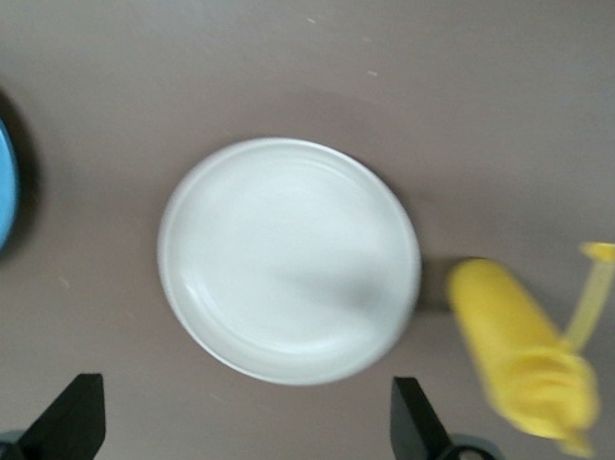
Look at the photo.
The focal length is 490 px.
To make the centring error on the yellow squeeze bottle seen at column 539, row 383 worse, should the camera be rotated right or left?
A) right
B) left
B
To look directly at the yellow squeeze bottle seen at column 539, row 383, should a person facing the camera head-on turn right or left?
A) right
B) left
B
